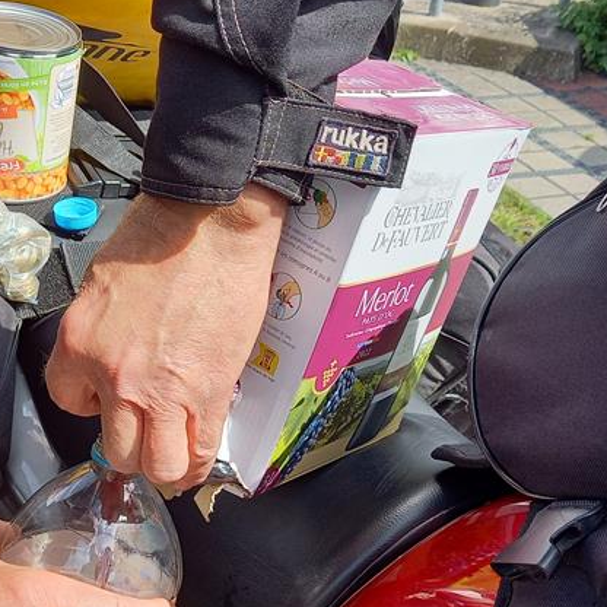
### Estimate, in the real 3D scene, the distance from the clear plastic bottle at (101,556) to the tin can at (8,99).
Roughly 27.2 centimeters.

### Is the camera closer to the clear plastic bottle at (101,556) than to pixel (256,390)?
no

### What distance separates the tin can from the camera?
Approximately 91.2 centimeters.

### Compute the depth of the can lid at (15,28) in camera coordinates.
It's roughly 95.4 centimeters from the lens.

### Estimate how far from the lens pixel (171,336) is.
Around 70.0 centimeters.

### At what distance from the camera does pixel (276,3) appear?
66.7 centimeters or so.

